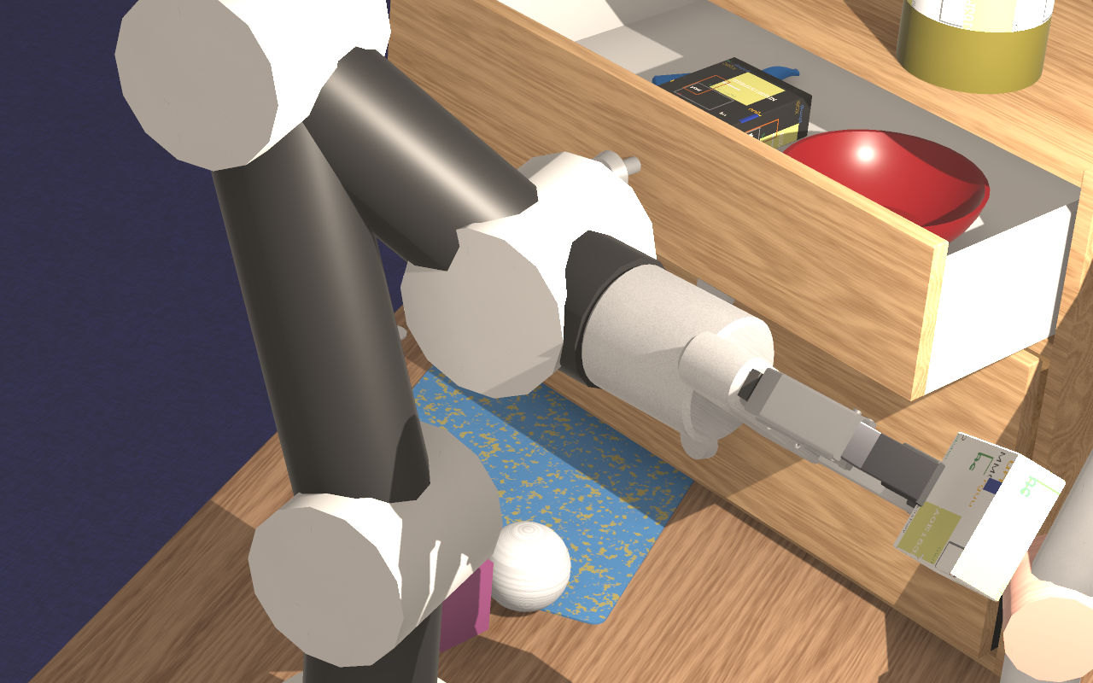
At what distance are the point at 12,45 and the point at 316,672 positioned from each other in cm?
245.8

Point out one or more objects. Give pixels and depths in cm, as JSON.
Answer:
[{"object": "ball", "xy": [528, 567], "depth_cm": 188.3}]

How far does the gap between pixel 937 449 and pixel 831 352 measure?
150mm

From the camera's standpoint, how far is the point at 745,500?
6.588 feet

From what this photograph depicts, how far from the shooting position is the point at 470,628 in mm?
1888

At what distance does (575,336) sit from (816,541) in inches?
16.88

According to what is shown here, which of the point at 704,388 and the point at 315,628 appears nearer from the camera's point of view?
the point at 704,388

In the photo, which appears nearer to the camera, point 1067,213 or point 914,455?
point 914,455

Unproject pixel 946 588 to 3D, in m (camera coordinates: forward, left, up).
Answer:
(1.889, -0.248, -0.153)

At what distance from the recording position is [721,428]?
1584mm

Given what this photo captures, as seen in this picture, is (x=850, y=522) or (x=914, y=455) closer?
(x=914, y=455)

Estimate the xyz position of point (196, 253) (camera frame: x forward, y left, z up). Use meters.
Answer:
(3.589, 0.411, 0.104)

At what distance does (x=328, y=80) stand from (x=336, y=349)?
146mm

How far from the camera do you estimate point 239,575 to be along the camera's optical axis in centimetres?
193.2

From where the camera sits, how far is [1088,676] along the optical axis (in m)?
1.904

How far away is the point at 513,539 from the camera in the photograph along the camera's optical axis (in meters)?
1.890

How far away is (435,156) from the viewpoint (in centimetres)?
158.9

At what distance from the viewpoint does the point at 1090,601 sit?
1648 mm
